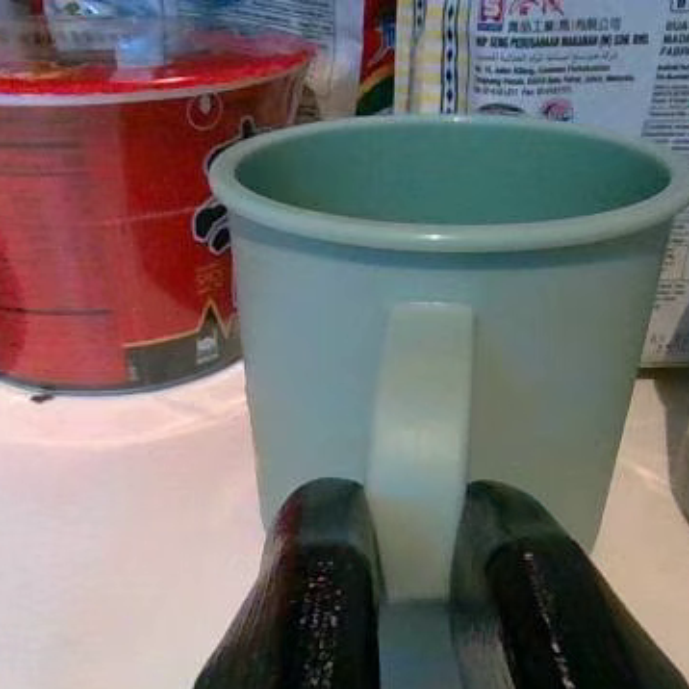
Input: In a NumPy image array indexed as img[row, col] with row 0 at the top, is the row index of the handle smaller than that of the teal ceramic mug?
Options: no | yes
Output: no
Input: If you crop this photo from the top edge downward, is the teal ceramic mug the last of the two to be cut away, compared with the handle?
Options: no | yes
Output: no
